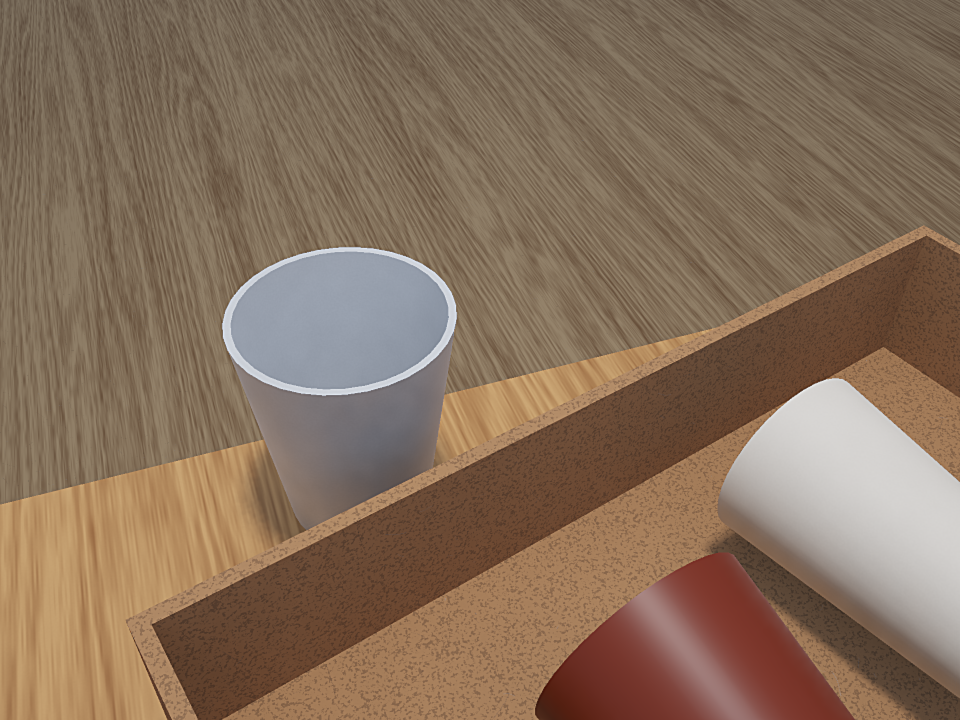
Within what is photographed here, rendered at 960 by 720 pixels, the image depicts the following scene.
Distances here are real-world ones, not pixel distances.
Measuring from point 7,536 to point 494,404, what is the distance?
230mm

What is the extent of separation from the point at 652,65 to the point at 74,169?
1455 mm

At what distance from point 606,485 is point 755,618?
0.543 feet

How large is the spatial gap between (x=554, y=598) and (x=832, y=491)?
0.118 metres

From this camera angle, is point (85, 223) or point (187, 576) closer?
point (187, 576)

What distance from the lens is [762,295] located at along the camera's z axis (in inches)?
71.11

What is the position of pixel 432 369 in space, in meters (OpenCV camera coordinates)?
(-0.018, 0.004, 0.356)

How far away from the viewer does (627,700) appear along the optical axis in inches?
9.79

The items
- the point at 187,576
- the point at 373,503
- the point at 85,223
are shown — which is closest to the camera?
the point at 373,503

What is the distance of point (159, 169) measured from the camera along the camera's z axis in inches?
83.48

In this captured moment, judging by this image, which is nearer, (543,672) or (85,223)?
(543,672)

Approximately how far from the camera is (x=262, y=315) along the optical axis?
1.292 ft

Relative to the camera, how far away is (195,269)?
1849 mm

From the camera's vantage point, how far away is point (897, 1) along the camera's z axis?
2.875 m

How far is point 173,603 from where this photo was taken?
12.12 inches

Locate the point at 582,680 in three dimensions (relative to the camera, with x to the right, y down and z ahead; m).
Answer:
(0.027, 0.085, 0.256)

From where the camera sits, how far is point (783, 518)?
14.37 inches

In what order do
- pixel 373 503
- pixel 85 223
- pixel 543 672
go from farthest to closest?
1. pixel 85 223
2. pixel 543 672
3. pixel 373 503

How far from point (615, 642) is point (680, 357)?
0.171 meters

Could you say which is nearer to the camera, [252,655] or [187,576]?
[252,655]

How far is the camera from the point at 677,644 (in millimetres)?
250

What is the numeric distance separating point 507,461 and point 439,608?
0.237ft

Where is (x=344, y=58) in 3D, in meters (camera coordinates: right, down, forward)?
(-0.359, -0.799, 2.547)
